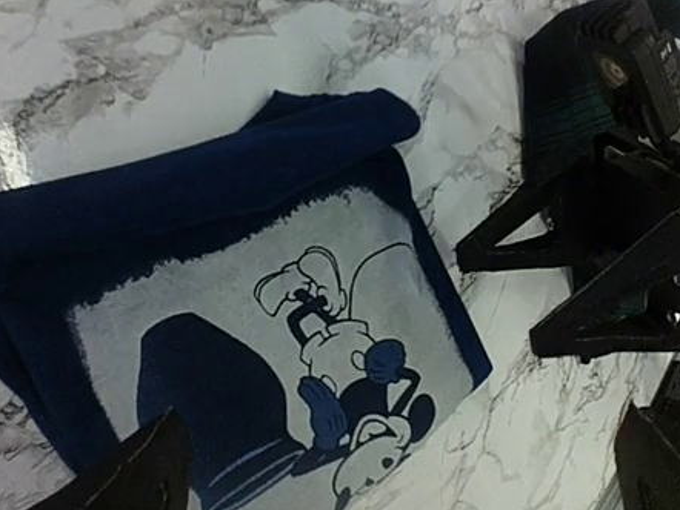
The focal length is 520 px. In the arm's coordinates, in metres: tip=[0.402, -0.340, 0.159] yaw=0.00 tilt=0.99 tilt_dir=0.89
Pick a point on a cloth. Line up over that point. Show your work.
Cloth: at (246, 283)
Going straight down, the gripper lands at: (197, 386)
Error right in the picture ≈ 0.025 m
Error up in the picture ≈ 0.041 m
Picture right, in the arm's axes = (cos(yaw), sin(yaw)) = (cos(0.00), sin(0.00)) = (1.000, 0.000)
Picture up, in the arm's axes = (-sin(yaw), cos(yaw)) = (0.000, 1.000)
Move = error right · picture right + error up · picture up = 0.025 · (1.000, 0.000) + 0.041 · (0.000, 1.000) = (0.025, 0.041) m
Goal = tip + move = (0.402, -0.340) + (0.025, 0.041) = (0.427, -0.299) m
Length of the move = √(0.025² + 0.041²) = 0.048 m
Lined up before the move (within 0.02 m)? 0.048 ≥ 0.02, so no
